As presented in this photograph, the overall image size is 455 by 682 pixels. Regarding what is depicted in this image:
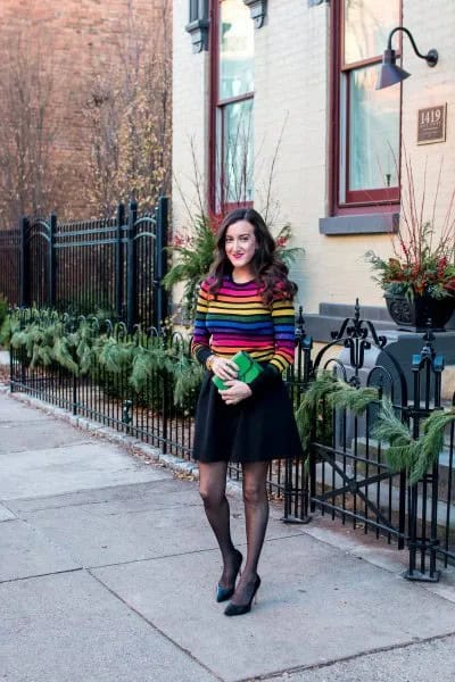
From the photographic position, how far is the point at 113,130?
20.0m

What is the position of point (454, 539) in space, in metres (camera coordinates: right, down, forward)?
(1.36, 1.19, 5.71)

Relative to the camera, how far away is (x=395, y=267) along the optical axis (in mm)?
7555

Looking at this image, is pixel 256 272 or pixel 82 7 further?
pixel 82 7

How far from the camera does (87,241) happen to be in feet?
40.1

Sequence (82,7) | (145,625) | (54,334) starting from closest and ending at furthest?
1. (145,625)
2. (54,334)
3. (82,7)

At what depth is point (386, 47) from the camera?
28.0 ft

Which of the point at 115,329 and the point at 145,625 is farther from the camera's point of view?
the point at 115,329

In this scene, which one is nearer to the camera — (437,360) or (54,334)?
(437,360)

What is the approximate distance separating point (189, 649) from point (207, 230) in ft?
20.0

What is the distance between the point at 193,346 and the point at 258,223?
721 millimetres

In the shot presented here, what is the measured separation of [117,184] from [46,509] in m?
12.2

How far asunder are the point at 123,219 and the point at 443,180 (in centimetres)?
478

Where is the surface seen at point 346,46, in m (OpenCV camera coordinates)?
(1.12, -2.79, 9.00)

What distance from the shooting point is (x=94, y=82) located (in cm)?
2156

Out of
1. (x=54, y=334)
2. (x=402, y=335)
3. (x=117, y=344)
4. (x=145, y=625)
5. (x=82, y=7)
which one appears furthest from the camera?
(x=82, y=7)

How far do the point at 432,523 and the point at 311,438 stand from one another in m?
1.29

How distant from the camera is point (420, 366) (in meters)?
5.05

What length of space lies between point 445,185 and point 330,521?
3031 mm

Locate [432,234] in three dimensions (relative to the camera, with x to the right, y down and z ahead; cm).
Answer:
(167, -87, 777)

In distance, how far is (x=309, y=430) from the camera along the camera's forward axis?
20.2 ft

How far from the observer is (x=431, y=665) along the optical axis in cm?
408

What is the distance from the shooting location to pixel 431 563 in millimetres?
5125
